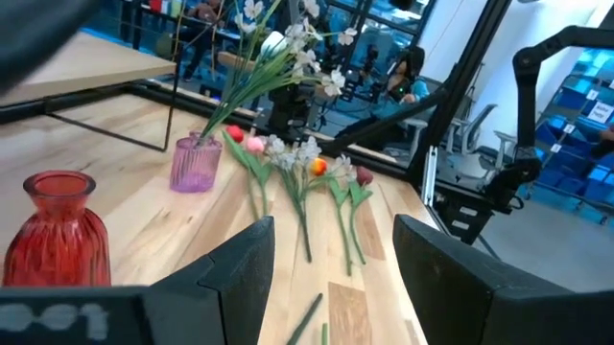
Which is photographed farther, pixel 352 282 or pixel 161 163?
pixel 161 163

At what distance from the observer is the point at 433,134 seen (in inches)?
29.34

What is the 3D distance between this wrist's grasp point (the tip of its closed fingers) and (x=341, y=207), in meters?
0.441

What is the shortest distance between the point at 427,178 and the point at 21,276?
704 millimetres

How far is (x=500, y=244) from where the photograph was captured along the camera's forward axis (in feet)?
9.638

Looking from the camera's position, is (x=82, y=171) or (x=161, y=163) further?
(x=161, y=163)

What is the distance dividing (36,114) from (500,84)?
4541 millimetres

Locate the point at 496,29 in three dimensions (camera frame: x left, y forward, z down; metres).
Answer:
(-0.398, 0.653, -0.311)

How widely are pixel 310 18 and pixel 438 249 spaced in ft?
1.868

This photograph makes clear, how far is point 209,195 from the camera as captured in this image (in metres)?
0.450

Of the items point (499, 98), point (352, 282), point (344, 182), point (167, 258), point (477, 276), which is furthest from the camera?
point (499, 98)

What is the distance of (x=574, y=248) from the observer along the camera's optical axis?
3.468m

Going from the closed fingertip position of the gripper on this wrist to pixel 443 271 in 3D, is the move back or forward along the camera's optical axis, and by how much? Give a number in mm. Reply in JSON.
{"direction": "back", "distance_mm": 35}

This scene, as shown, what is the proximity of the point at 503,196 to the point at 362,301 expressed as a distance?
64.5 centimetres

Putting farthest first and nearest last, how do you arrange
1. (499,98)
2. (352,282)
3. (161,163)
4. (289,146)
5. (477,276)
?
(499,98), (289,146), (161,163), (352,282), (477,276)

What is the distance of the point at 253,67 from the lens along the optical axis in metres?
0.454

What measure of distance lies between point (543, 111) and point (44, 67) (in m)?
5.428

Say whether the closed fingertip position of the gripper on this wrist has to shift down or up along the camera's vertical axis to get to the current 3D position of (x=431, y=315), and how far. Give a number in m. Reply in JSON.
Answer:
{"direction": "down", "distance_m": 0.018}

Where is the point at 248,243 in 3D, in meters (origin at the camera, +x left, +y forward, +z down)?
(0.016, 0.081, 0.018)

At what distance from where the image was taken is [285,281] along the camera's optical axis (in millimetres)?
343

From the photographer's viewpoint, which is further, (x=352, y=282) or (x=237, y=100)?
(x=237, y=100)

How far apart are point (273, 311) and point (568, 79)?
5.438 metres

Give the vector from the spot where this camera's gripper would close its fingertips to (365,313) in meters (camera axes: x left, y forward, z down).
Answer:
(-0.051, 0.228, 0.132)

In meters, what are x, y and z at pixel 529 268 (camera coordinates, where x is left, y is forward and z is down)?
(-1.908, 2.663, 0.811)

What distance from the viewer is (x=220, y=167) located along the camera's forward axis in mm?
540

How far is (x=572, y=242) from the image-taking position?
11.902 ft

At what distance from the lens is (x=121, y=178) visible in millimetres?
415
